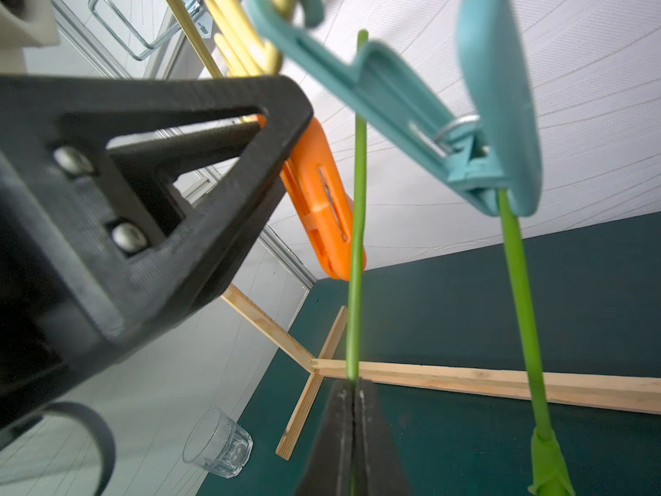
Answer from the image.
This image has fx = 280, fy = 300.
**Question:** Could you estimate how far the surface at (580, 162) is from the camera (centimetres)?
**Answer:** 37.1 centimeters

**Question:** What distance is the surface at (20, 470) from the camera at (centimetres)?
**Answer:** 47.5 centimeters

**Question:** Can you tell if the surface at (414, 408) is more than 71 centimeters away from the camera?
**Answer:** no

